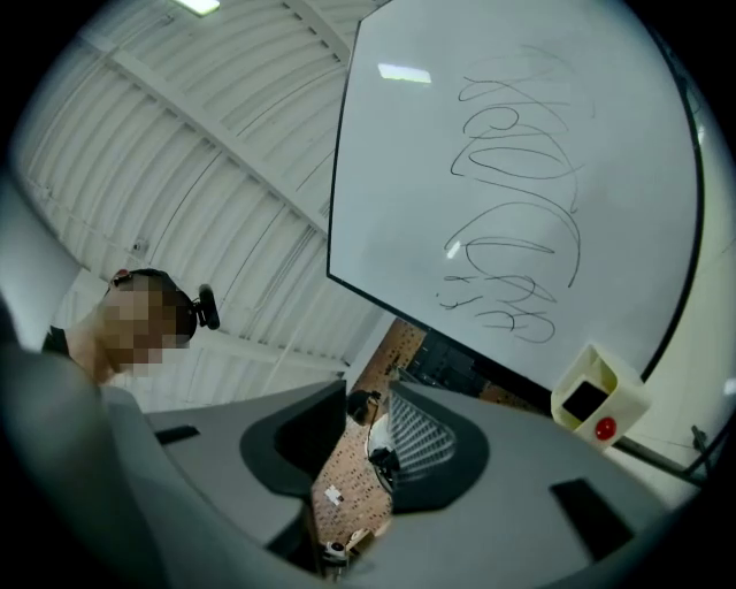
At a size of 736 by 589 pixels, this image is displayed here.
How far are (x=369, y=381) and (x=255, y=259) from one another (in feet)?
7.652

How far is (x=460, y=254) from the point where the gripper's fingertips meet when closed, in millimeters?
291

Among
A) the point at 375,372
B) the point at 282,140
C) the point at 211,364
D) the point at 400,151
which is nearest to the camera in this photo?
the point at 400,151

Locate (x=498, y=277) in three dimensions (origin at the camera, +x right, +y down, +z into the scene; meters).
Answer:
(0.228, -0.023, 0.253)

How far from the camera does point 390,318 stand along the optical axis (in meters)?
2.837

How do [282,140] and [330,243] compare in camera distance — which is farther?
[282,140]

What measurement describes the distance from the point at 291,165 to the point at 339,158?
50.95 inches

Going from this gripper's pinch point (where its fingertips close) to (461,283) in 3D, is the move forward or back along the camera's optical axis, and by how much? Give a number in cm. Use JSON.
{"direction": "forward", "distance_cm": 19.9}

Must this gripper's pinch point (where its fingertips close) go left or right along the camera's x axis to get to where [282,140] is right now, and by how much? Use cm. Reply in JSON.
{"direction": "left", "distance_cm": 75.2}

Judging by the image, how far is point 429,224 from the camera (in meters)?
0.331

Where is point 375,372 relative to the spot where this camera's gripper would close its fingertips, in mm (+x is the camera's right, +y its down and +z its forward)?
(168, 1228, 2474)

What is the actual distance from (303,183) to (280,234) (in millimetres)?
557

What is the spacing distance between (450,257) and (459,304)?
0.094 metres

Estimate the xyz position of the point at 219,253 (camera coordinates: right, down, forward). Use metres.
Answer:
(-1.282, -0.328, 1.237)

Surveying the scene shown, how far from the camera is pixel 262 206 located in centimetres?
135.6

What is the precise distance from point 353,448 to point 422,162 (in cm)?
335.5

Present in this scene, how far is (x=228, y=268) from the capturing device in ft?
4.371

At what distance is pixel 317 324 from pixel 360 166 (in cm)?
214.8

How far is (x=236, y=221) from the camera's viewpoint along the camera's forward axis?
125.0 centimetres

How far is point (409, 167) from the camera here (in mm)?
330

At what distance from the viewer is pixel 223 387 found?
1568 millimetres

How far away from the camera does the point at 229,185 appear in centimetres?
109.6

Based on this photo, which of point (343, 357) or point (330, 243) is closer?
point (330, 243)

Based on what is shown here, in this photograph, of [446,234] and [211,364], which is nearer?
[446,234]

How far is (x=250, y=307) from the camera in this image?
1.590m

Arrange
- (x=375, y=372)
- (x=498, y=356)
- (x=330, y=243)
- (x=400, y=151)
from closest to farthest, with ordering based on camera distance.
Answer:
1. (x=498, y=356)
2. (x=400, y=151)
3. (x=330, y=243)
4. (x=375, y=372)

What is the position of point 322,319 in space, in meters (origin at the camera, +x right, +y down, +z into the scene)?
(-0.590, 0.390, 2.338)
